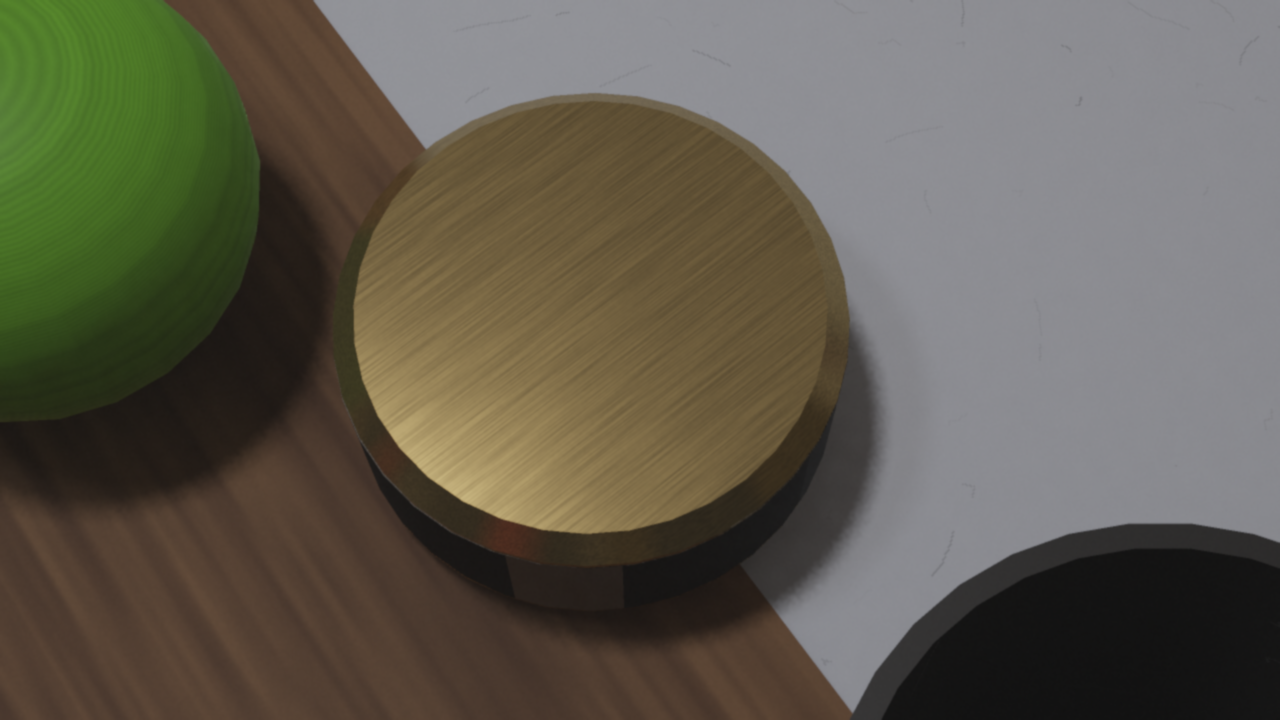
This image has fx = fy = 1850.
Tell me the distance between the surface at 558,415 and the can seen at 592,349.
1.3cm
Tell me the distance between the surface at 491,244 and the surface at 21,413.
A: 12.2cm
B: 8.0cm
B
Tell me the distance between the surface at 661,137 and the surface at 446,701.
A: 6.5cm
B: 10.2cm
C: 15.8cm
B
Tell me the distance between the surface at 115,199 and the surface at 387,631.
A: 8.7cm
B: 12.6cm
A
